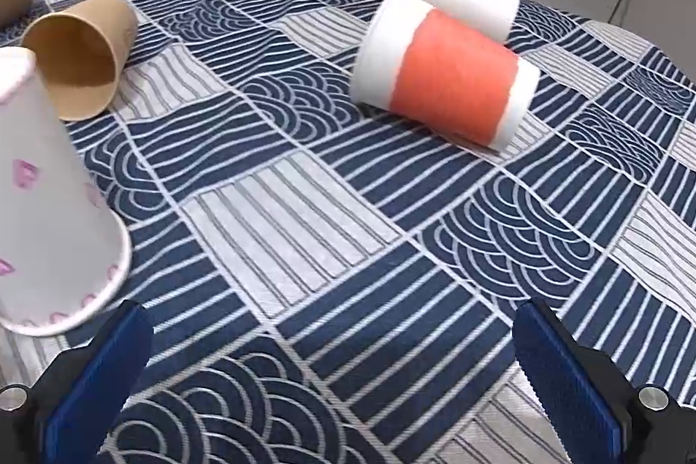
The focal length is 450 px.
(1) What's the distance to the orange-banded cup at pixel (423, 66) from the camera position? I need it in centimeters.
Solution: Roughly 21.9 centimeters.
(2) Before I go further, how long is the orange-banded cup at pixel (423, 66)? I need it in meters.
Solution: I'd put the orange-banded cup at pixel (423, 66) at 0.090 meters.
